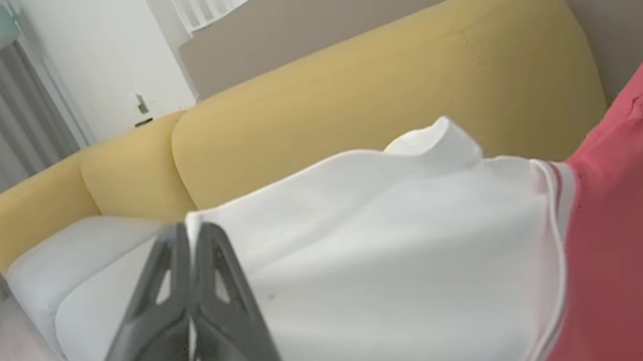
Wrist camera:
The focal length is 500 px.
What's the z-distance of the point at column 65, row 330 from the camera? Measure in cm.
122.1

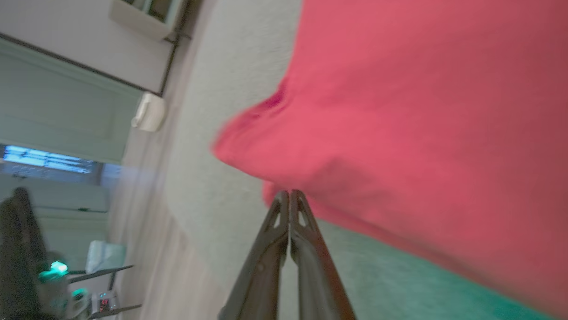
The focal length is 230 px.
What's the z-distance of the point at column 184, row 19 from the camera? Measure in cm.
181.1

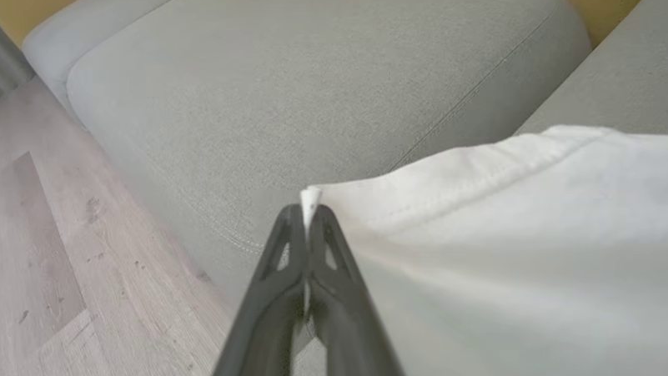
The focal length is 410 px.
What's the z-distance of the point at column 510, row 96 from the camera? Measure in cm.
46.0

